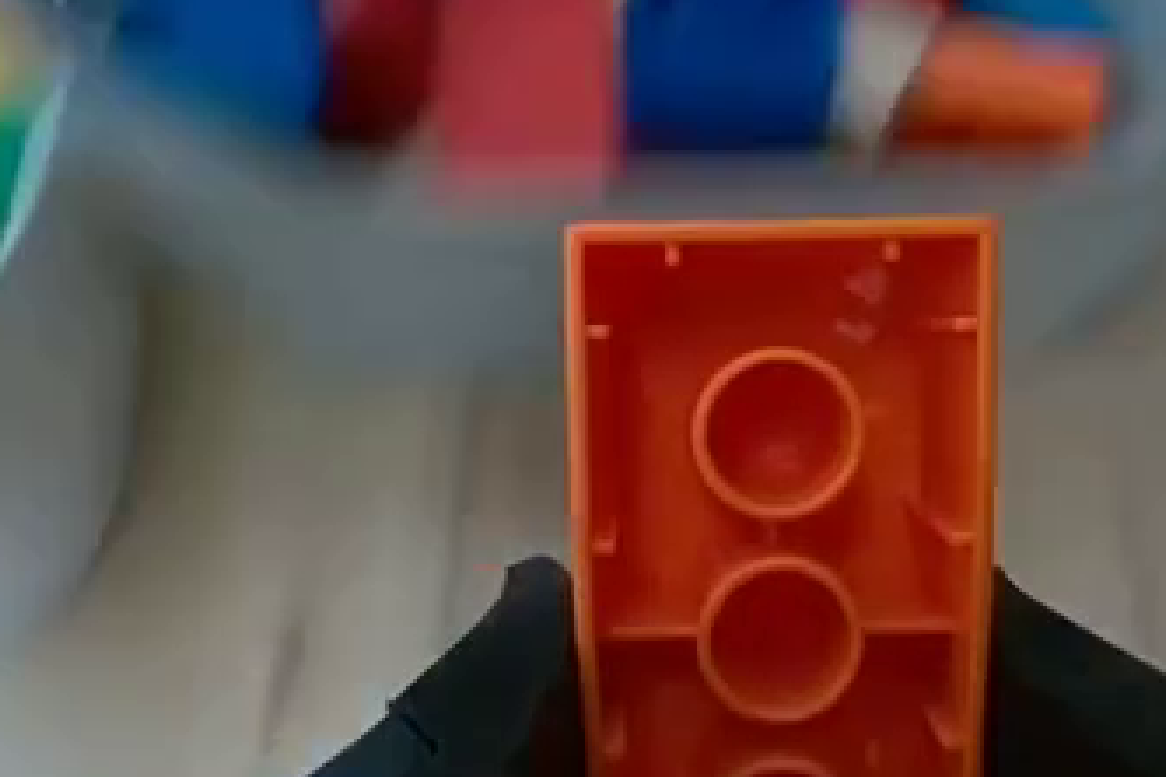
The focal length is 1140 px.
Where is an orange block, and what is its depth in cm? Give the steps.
Pixel: (786, 344)
Edges: (579, 630), (985, 630)
Apparent size = 985 - 579 = 406 px
Actual size ~ 3.1 cm
Distance = focal length * actual size / apparent size = 1140 * 3.1 / 406 = 8.7 cm
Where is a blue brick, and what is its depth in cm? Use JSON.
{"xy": [215, 29], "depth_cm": 15.7}
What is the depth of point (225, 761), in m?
0.176
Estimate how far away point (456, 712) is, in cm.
7.4
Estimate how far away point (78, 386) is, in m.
0.166
